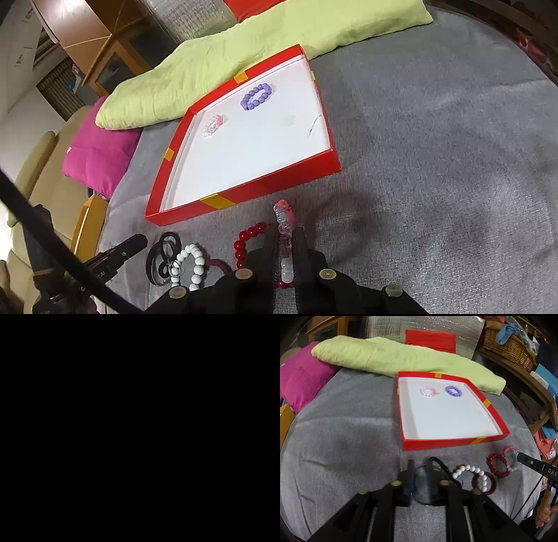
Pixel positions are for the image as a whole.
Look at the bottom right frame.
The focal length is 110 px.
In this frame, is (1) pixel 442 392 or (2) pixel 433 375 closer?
(1) pixel 442 392

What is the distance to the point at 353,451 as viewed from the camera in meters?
0.151

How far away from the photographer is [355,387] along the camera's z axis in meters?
0.259

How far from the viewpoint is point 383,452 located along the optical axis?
16.2 centimetres

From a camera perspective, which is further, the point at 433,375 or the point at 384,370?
the point at 433,375

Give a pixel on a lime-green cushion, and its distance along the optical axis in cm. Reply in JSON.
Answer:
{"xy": [384, 358], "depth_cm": 26.6}

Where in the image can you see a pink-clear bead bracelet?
[429,392]

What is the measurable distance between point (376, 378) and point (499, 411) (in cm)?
47.0

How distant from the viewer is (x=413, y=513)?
4.53 inches

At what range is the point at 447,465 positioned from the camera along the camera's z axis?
0.536 ft

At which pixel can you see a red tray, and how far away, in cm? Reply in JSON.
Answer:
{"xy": [454, 441], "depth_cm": 16.6}

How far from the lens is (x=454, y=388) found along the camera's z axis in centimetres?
31.2

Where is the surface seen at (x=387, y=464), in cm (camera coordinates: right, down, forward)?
(-4.6, 4.4, 15.1)

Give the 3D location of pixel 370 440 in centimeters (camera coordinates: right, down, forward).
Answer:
(-8.3, 0.8, 17.0)

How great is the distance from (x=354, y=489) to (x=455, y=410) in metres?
0.260

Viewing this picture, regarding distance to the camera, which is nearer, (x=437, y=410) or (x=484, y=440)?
(x=484, y=440)

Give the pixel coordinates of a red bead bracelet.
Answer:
(498, 467)

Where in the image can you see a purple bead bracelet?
(453, 390)

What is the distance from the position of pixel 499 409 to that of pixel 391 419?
410mm

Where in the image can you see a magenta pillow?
[299, 380]

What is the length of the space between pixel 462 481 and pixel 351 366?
449 mm

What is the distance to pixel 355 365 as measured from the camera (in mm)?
255

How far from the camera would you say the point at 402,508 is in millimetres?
117
